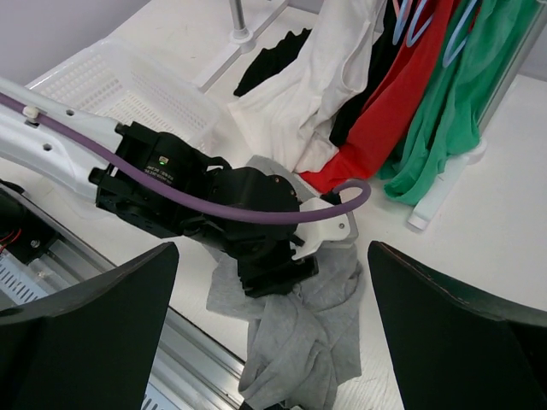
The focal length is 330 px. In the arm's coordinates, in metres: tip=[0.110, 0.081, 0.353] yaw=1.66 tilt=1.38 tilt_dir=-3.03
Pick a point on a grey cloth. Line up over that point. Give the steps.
Grey cloth: pixel (302, 343)
Where the gripper would land: (295, 337)
Error right in the picture ~ 0.010 m
Error up in the picture ~ -0.006 m
Picture right, in the arm's axes = (cos(yaw), sin(yaw)) = (cos(1.66), sin(1.66)) = (-0.089, 0.996)
Picture up, in the arm's axes = (-sin(yaw), cos(yaw)) = (-0.996, -0.089)
Move = error right * picture right + error up * picture up = 0.010 * (-0.089, 0.996) + (-0.006) * (-0.996, -0.089) = (0.005, 0.010) m
Goal = tip + move = (0.110, 0.081) + (0.005, 0.010) = (0.115, 0.091) m
Length of the move = sqrt(0.005**2 + 0.010**2) = 0.011 m
Already lined up (within 0.02 m)? 0.011 < 0.02, so yes
